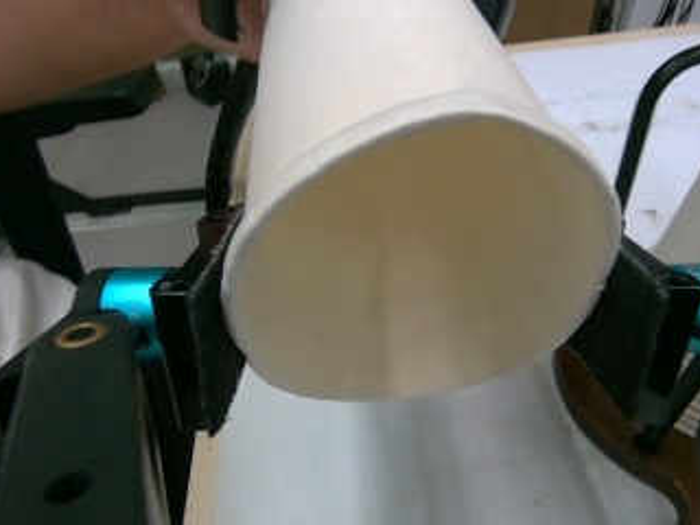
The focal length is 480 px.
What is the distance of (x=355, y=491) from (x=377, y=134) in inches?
6.21

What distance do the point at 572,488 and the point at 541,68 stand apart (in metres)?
0.44

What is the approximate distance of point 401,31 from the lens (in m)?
0.08

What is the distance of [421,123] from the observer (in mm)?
64

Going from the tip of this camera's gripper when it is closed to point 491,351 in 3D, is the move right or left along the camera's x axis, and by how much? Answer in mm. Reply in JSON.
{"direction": "right", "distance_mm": 19}

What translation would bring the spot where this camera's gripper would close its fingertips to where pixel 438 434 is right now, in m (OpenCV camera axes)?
(0.024, 0.065, 0.084)

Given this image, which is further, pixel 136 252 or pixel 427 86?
pixel 136 252

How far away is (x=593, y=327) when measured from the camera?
0.326ft

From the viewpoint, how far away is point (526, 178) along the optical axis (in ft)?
0.27

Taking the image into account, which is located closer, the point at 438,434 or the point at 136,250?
the point at 438,434

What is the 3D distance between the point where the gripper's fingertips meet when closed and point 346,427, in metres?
0.11

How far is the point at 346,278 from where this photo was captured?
0.09 metres

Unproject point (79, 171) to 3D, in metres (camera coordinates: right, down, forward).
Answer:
(-1.009, -0.340, 1.807)

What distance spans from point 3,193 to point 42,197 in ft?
0.10

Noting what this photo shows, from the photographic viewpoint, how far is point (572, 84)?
0.45 meters

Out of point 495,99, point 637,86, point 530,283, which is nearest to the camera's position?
point 495,99

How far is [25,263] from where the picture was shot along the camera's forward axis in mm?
347

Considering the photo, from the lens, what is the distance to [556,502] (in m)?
0.17

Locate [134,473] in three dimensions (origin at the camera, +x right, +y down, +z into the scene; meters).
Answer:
(-0.023, 0.023, 0.052)

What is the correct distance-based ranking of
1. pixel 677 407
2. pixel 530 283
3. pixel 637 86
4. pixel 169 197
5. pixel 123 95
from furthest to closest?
pixel 169 197, pixel 637 86, pixel 123 95, pixel 677 407, pixel 530 283

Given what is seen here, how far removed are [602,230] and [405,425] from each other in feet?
0.46

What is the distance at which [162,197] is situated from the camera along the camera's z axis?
158.9cm

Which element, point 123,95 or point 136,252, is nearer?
point 123,95

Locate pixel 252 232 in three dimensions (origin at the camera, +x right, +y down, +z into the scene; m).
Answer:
(-0.015, -0.005, 0.076)

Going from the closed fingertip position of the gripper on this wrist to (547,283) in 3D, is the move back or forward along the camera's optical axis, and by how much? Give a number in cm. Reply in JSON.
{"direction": "back", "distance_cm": 1.8}

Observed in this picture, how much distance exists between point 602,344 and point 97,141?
7.436 feet

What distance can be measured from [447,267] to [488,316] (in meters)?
0.02
